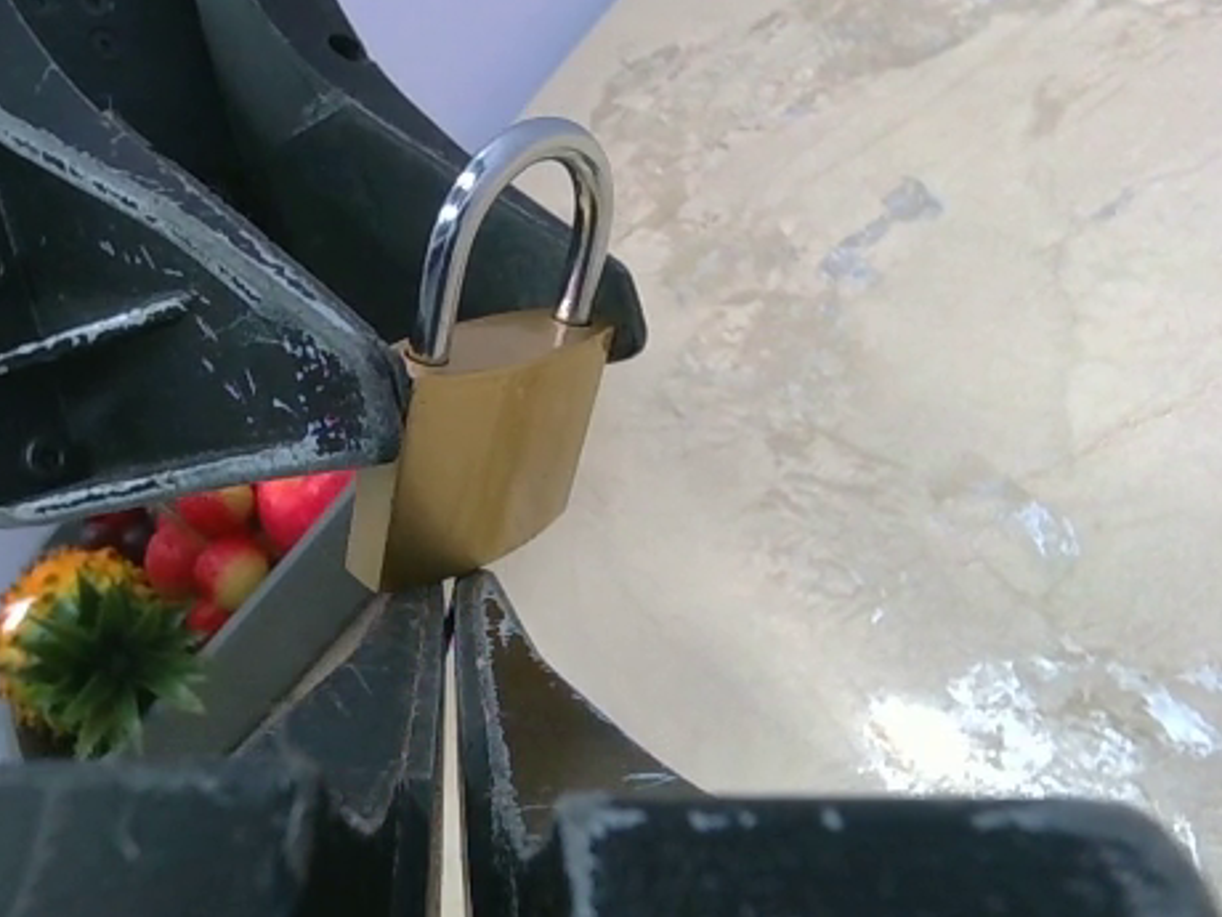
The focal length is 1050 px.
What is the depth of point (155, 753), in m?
0.493
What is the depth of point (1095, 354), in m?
0.348
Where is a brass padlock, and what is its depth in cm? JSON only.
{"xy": [503, 384], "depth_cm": 12.1}
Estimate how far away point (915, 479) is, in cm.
36.7
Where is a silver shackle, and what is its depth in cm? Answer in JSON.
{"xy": [537, 142], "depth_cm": 11.3}
